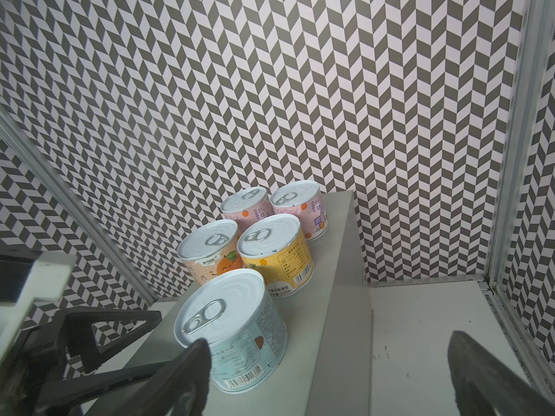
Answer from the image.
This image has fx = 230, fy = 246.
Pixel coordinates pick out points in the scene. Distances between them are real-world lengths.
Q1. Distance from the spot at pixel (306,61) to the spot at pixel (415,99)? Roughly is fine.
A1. About 22 cm, straight-line.

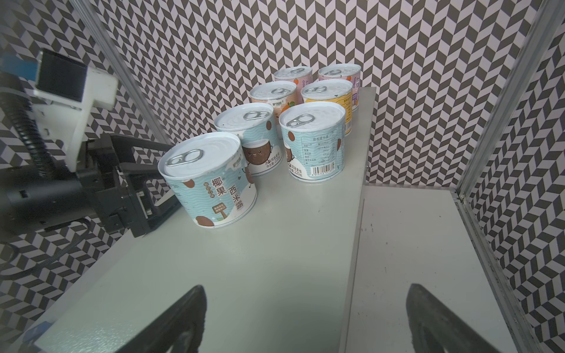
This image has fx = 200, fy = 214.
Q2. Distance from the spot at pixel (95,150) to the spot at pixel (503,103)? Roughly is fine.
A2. About 79 cm, straight-line.

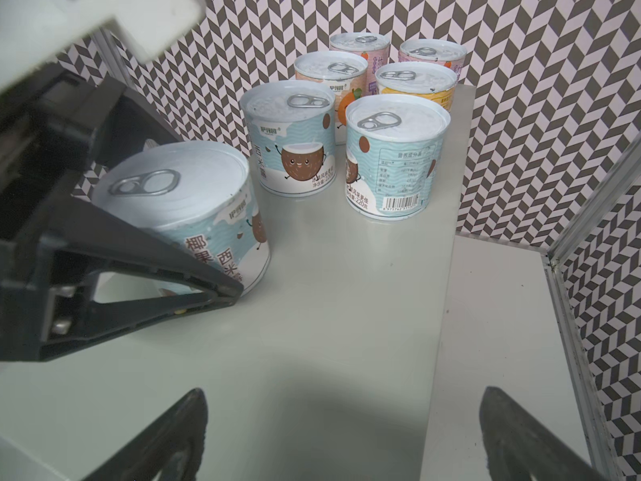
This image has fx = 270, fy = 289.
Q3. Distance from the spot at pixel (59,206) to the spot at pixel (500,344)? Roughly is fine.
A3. About 61 cm, straight-line.

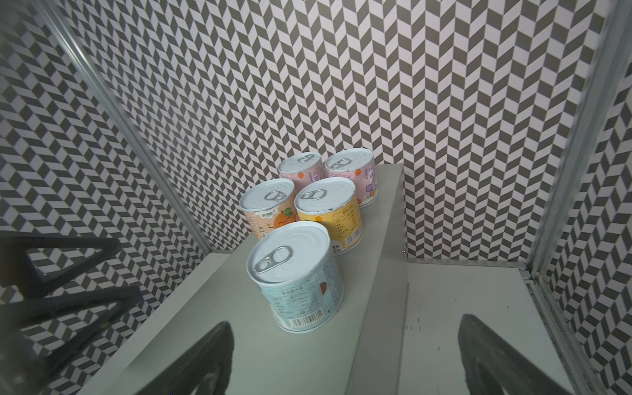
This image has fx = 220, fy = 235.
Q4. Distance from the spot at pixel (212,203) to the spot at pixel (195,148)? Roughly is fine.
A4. About 20 cm, straight-line.

